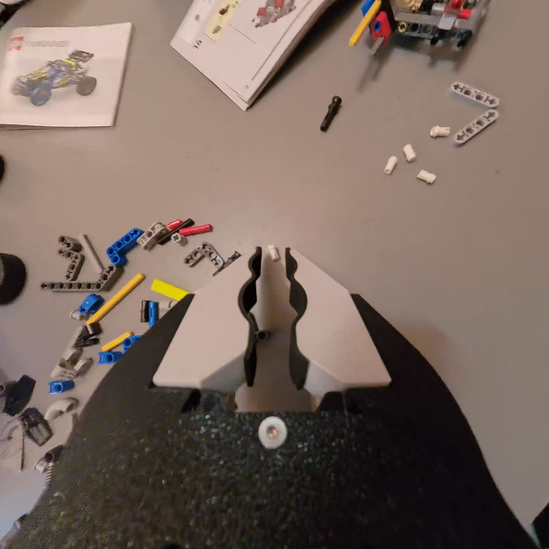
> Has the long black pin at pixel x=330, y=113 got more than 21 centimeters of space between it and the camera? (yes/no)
no
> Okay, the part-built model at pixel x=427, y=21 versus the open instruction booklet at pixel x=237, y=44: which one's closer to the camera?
the part-built model
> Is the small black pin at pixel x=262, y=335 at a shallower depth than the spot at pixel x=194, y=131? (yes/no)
yes
